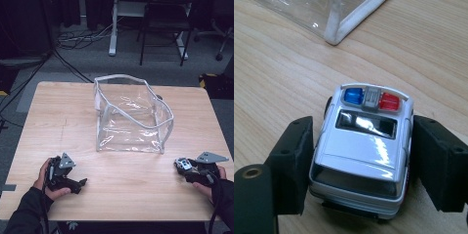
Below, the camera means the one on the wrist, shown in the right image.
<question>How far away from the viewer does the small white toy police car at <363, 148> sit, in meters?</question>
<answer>About 0.07 m.</answer>
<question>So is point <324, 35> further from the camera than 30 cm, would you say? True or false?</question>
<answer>False.</answer>
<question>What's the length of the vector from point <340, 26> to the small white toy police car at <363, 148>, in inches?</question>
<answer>About 4 in.</answer>
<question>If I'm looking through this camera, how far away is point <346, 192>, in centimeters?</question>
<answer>About 7 cm.</answer>
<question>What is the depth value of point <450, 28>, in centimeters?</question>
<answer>About 17 cm.</answer>
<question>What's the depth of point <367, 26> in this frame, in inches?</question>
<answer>About 6 in.</answer>
